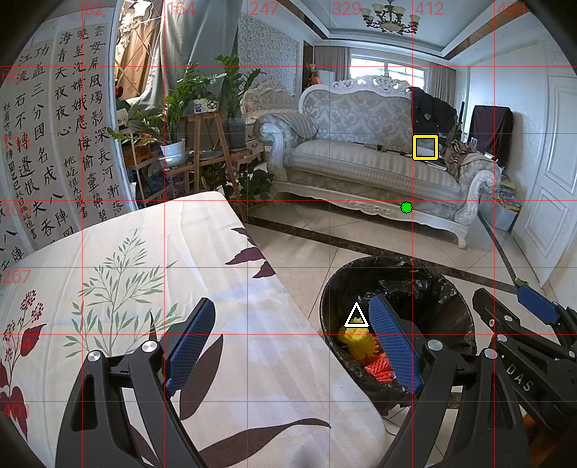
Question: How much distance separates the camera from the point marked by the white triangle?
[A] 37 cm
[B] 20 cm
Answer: [A] 37 cm

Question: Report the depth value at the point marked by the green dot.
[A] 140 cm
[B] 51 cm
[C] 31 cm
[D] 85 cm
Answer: [A] 140 cm

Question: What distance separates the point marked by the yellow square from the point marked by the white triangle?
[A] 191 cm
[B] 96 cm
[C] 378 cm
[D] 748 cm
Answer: [A] 191 cm

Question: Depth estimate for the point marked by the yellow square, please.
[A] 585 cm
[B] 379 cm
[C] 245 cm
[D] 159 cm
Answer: [D] 159 cm

